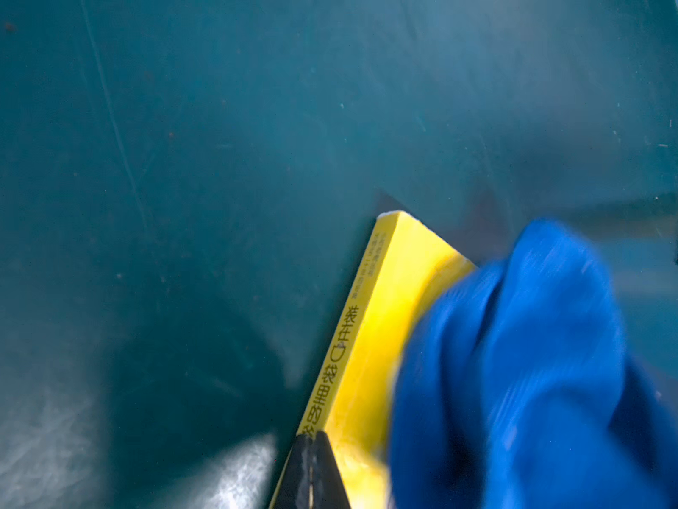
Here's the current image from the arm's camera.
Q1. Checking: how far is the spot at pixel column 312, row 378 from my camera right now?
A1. 10.6 cm.

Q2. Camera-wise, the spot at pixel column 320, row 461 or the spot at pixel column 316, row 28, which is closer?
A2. The spot at pixel column 320, row 461.

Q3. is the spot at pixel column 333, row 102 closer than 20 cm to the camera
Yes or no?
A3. Yes.

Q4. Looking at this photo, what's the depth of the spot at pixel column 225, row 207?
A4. 8.9 cm.

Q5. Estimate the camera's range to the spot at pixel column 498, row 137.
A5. 16.1 cm.

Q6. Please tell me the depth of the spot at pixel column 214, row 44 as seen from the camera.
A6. 8.7 cm.

